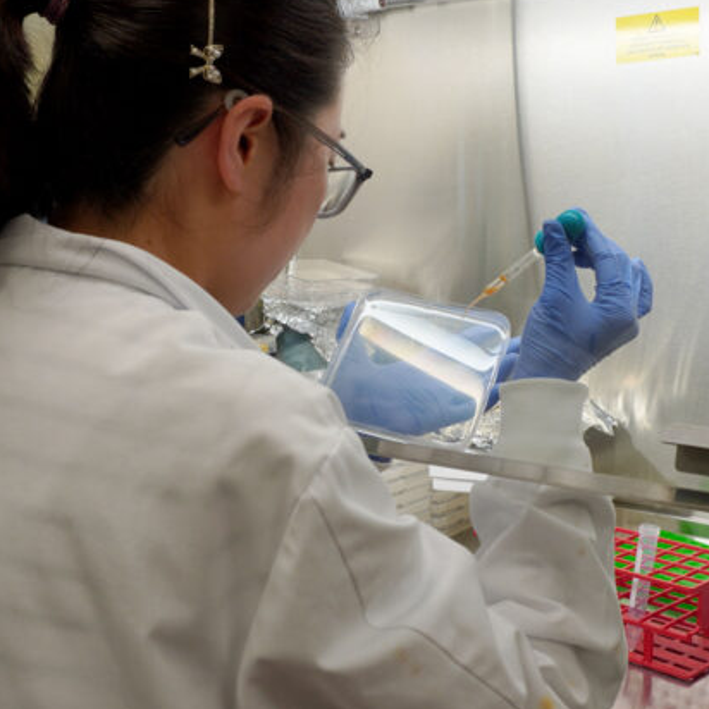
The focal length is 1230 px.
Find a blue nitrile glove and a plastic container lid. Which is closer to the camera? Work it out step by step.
Blue nitrile glove: pixel (573, 315), depth ≈ 84.7 cm
Plastic container lid: pixel (417, 365), depth ≈ 97.3 cm
Depths: 84.7 < 97.3
Answer: blue nitrile glove
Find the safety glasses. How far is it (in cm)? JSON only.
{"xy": [334, 174], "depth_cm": 83.2}
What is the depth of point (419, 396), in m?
0.937
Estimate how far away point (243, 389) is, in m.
0.621
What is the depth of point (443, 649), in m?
0.637
